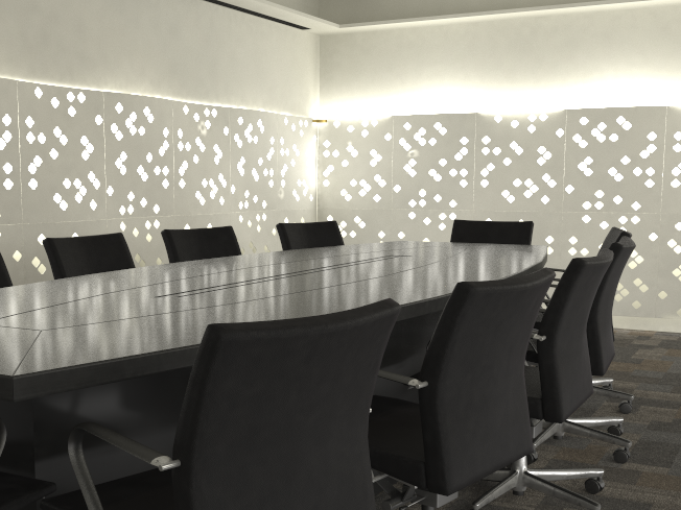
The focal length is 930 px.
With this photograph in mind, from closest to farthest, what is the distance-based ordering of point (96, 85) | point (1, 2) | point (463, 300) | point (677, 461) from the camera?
point (463, 300) < point (677, 461) < point (1, 2) < point (96, 85)

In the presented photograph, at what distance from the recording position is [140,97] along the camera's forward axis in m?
4.95

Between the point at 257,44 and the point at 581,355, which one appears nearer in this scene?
the point at 581,355

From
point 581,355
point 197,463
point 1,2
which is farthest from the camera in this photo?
point 1,2

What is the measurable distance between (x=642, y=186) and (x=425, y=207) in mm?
1434

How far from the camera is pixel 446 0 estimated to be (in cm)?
652

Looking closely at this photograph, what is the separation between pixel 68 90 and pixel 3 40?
42 cm

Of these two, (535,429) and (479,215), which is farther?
(479,215)

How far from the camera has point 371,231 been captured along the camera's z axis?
264 inches

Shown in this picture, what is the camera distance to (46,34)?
4.43 metres

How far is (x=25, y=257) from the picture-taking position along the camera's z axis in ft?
14.0

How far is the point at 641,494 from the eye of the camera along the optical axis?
286 centimetres

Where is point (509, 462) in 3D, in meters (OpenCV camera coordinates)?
(0.38, 0.47, 2.11)

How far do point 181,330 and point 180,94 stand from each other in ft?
12.4

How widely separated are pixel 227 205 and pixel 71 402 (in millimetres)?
4001

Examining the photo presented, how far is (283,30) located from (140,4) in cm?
158

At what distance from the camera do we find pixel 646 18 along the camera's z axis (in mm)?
5975

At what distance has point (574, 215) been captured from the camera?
6.10 meters

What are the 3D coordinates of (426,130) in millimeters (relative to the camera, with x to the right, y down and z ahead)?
(587, -850, 6477)

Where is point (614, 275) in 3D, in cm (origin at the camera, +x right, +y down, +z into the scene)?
(92, 7, 317)

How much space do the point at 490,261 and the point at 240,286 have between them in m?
1.22

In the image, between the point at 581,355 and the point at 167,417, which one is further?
the point at 581,355

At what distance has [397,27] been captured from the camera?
6629 millimetres
